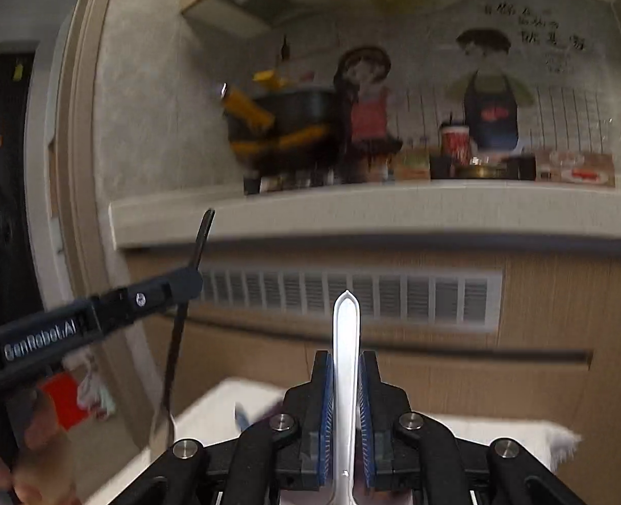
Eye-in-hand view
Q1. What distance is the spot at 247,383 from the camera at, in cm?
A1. 55.3 cm

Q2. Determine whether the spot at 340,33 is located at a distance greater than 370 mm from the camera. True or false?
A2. True

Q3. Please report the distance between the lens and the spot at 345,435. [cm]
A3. 10.6 cm

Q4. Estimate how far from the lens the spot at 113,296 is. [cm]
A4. 11.3 cm

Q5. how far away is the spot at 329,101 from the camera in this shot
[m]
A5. 0.625 m

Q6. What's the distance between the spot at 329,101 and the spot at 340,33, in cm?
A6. 50.4 cm

